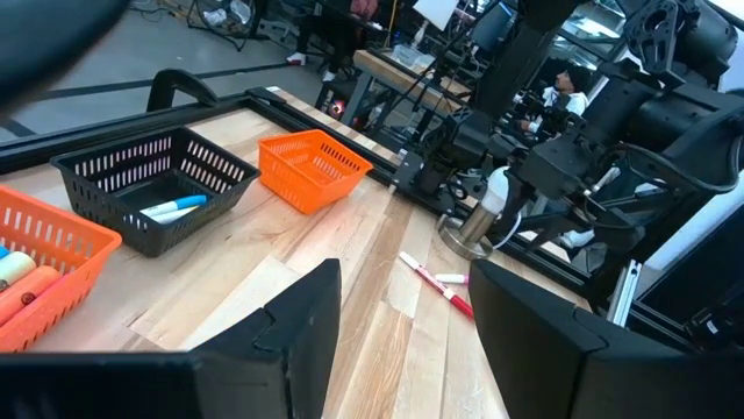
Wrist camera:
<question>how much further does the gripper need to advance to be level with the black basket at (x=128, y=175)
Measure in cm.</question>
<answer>It's 27.1 cm.</answer>
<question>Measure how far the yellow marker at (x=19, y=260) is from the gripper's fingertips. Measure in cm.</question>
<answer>I'd put it at 29.0 cm.</answer>
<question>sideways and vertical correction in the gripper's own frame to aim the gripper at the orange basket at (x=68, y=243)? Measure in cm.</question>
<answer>Move the gripper 22.8 cm to the left and 5.5 cm down.</answer>
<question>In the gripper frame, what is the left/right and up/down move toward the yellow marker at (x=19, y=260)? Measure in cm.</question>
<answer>To line the gripper up with the yellow marker at (x=19, y=260) in its own frame, it should move 25.2 cm to the left and 6.1 cm down.</answer>
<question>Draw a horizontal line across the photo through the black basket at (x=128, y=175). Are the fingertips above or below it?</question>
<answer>The fingertips appear below the black basket at (x=128, y=175) in the photo.</answer>
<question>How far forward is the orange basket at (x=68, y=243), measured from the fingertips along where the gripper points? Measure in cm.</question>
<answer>14.4 cm from the fingertips.</answer>
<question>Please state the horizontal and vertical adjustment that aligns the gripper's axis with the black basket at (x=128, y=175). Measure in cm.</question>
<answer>Aligning the claw with the black basket at (x=128, y=175) in gripper coordinates takes 26.0 cm to the left and 3.8 cm down.</answer>
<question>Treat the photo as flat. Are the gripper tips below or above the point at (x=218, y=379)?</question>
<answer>In the photo, the gripper tips are above the point at (x=218, y=379).</answer>
